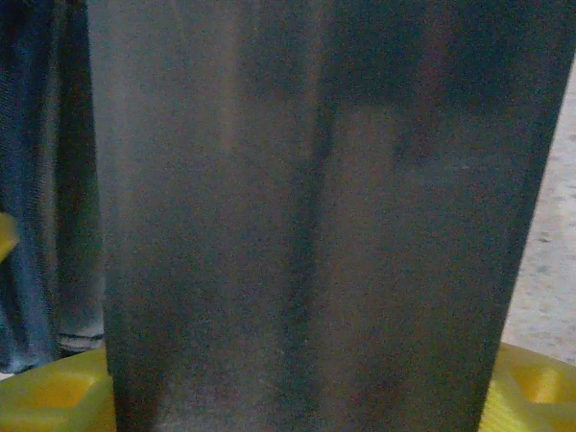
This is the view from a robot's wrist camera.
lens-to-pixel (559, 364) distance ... 3 inches
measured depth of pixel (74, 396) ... 3 inches
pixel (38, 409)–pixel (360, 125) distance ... 3 inches
